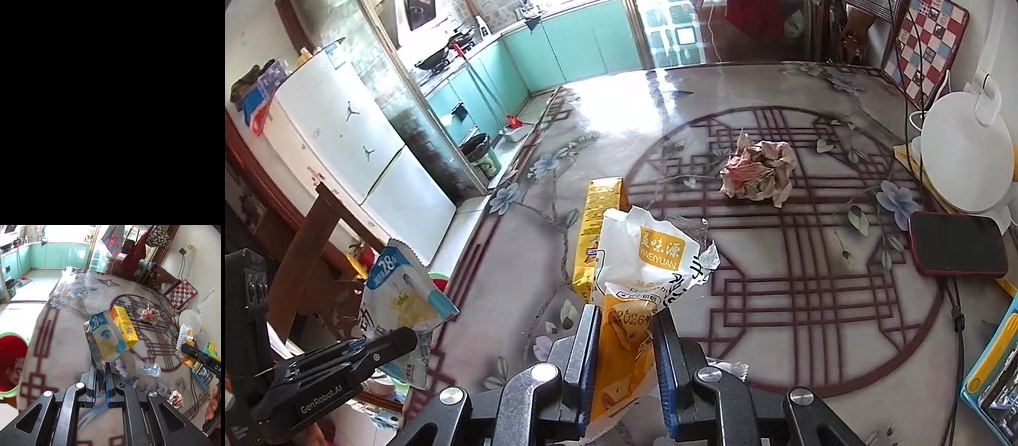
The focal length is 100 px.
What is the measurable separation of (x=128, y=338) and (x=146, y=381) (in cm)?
14.4

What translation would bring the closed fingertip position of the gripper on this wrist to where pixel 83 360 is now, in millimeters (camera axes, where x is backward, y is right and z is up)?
(-121, -54, -28)

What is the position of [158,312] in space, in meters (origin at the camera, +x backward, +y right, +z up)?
(-0.420, 0.216, 0.102)

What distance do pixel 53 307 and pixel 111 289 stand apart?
0.31m

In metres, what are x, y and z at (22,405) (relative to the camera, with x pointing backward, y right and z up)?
(-0.128, -0.190, -0.160)

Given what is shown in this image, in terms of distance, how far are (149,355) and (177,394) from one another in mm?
169

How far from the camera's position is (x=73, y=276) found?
1.550 ft

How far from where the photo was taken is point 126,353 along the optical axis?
0.31 m

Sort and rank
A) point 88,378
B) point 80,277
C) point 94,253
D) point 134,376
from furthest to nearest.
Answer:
point 94,253 > point 80,277 > point 134,376 > point 88,378

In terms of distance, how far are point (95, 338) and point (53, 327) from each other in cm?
21.7

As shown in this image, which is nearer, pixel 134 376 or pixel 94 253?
pixel 134 376

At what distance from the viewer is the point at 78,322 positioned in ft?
1.02

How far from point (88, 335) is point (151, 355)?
301 mm

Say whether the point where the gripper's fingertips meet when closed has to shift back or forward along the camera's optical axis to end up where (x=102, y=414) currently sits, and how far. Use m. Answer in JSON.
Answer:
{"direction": "forward", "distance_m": 0.060}

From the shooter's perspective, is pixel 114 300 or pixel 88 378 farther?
pixel 114 300

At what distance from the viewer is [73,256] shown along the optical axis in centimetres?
180.4

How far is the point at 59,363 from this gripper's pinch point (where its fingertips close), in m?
0.15

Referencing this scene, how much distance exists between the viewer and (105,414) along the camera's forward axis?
0.624 feet

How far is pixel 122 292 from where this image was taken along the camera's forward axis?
1.713ft

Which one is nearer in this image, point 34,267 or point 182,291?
point 182,291

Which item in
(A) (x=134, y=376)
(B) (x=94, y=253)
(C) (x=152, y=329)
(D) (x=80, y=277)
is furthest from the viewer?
(B) (x=94, y=253)

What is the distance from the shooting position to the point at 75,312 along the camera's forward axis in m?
0.33

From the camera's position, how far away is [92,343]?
9.5cm

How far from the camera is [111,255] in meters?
0.87

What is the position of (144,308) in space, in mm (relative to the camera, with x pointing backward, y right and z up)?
(-502, 174, 136)

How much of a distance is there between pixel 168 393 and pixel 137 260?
45.41 inches

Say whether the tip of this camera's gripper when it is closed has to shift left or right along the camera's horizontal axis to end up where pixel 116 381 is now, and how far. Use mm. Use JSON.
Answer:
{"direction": "right", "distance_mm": 20}
